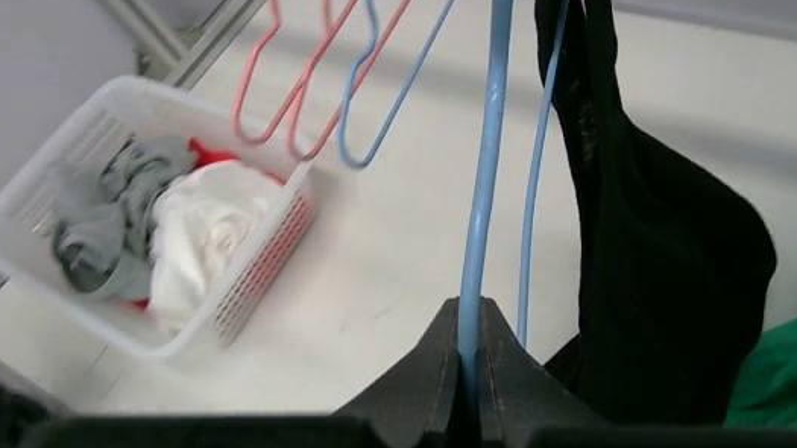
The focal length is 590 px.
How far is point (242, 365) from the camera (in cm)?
61.7
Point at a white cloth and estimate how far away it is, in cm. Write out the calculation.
Position in the image: (214, 207)
Edges: (150, 293), (240, 164)
Size in the image = sqrt((240 - 150)^2 + (293 - 164)^2) = 157 px
Real size ≈ 16.0 cm
Distance = focal length * real size / size in the image = 590 * 16.0 / 157 = 60.1 cm
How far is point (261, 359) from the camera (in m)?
0.615
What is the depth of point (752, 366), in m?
0.429
